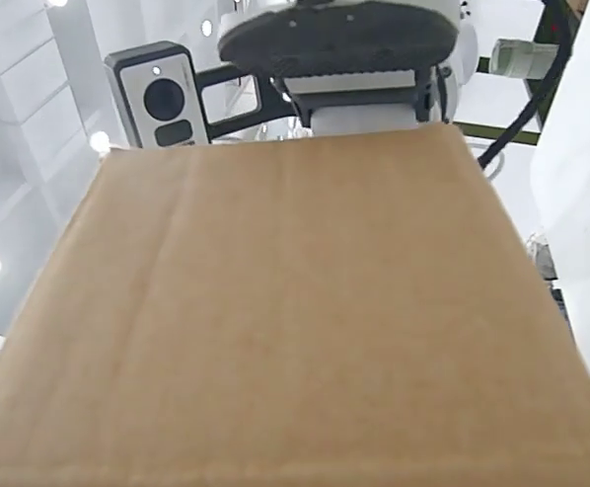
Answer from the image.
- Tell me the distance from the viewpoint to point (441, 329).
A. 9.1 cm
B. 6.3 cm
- B
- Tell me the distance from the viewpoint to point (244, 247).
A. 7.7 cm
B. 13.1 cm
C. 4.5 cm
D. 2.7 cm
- A
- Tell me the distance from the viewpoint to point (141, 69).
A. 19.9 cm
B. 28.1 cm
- A
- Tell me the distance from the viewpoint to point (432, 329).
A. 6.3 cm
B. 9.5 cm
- A
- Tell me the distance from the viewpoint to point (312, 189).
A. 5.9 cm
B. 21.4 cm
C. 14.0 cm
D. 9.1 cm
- D
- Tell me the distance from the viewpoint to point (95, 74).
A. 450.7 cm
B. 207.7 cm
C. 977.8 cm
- A
